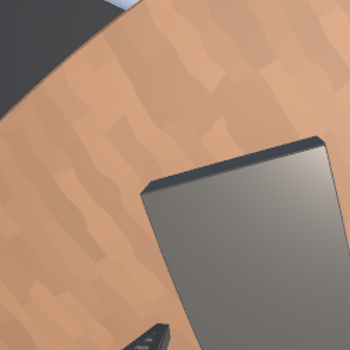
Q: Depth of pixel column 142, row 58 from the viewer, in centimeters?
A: I'd say 20.8 cm.
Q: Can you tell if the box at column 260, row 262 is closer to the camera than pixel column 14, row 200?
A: yep
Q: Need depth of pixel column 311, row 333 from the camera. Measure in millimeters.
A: 202 mm, roughly.
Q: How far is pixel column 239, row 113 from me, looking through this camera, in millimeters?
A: 206 mm, roughly.
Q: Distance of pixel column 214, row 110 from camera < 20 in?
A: yep
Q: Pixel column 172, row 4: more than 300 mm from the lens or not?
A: nope
